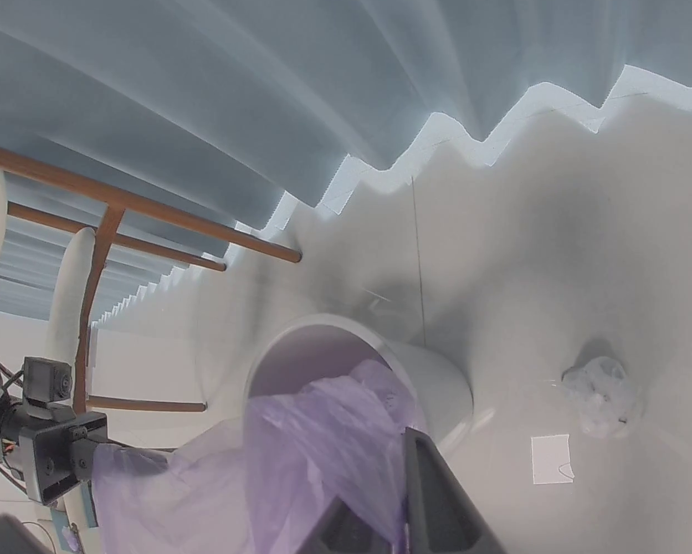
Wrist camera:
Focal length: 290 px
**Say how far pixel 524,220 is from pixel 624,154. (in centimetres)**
21.0 cm

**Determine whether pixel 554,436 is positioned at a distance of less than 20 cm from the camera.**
no

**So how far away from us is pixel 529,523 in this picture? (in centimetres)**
26.5 cm

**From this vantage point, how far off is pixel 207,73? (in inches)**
14.9 in

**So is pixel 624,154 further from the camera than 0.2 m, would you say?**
yes

